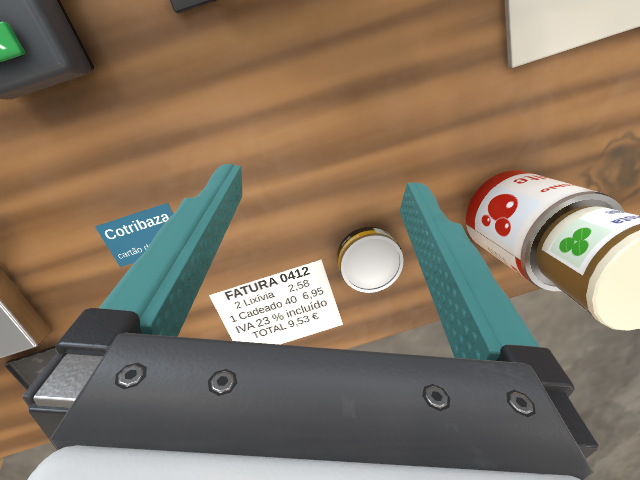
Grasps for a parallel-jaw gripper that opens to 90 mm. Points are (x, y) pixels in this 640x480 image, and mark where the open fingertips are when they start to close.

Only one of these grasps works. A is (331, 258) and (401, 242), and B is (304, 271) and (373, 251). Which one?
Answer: A

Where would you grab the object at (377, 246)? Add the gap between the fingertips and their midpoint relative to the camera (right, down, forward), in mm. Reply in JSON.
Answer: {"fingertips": [[335, 272], [399, 238]], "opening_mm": 90, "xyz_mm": [58, 19, 409]}

